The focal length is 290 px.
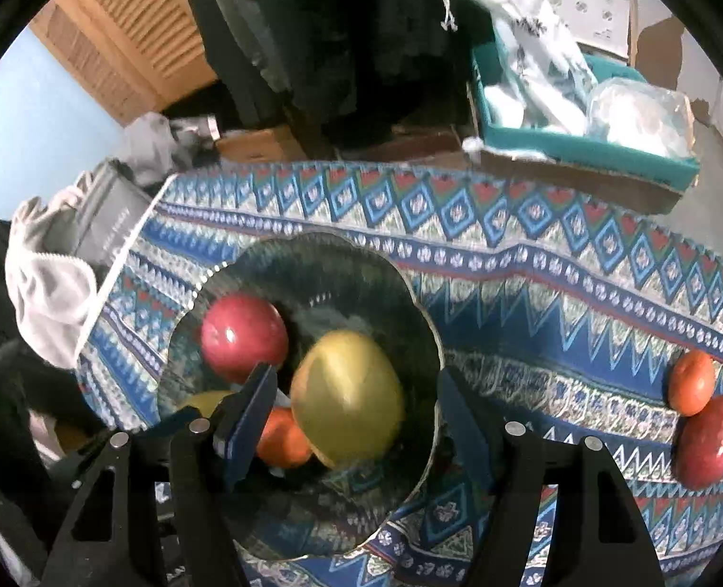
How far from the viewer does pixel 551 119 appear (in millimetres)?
281

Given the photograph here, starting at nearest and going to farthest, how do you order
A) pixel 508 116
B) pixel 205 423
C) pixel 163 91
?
pixel 205 423 → pixel 508 116 → pixel 163 91

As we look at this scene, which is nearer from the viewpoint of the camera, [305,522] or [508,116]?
[305,522]

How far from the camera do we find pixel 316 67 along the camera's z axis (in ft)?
1.115

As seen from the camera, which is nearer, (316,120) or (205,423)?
(205,423)

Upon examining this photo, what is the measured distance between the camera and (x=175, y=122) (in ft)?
2.250

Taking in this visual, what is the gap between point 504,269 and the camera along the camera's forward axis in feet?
0.597

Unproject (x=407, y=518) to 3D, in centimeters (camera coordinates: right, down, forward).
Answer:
(3.1, 14.4, 14.5)

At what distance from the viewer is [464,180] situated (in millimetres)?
227

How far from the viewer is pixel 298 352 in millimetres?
238

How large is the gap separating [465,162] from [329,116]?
10.70 inches

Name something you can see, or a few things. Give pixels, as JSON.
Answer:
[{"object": "loose orange fruit", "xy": [692, 382]}, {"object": "loose red apple", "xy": [709, 442]}]

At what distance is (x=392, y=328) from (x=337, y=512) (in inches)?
5.61

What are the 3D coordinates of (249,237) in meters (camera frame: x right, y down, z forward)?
(-0.127, -0.064, 0.311)

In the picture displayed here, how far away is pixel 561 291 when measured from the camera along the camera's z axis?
16.0 cm

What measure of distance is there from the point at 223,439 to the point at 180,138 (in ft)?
2.833

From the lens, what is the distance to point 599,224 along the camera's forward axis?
167 mm

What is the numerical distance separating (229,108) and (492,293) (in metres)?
0.997
